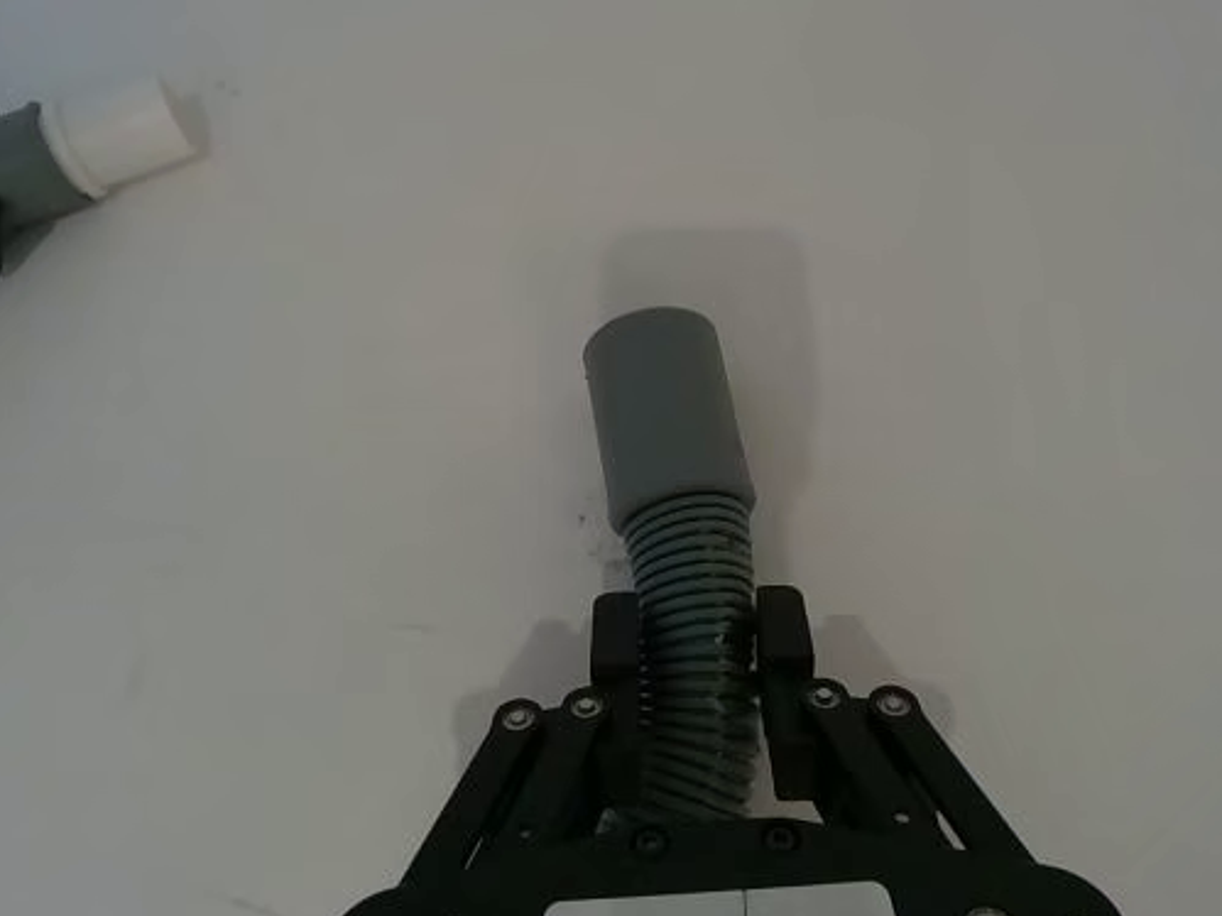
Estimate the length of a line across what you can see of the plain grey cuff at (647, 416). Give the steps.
True size ≈ 2.5 cm
Edges: (595, 426), (730, 402)
Apparent size = √((730 - 595)² + (426 - 402)²) = 137 px
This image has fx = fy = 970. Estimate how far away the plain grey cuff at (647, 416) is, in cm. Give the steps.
Depth = focal length × true size / apparent size = 970 × 2.5 / 137 = 17.7 cm
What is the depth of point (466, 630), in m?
0.183
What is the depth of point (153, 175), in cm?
23.6
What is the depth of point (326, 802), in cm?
17.2
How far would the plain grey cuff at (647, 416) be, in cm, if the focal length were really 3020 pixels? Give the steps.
Depth = focal length × true size / apparent size = 3020 × 2.5 / 137 = 55.1 cm
